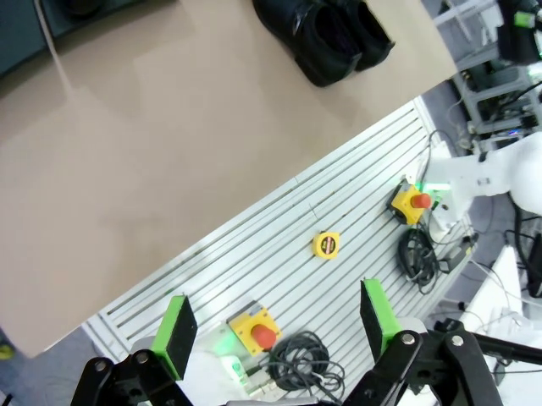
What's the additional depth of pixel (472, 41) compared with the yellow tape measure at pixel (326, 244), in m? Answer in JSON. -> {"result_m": 1.666}
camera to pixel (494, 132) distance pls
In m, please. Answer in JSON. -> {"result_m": 2.082}
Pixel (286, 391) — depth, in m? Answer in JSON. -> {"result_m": 0.596}
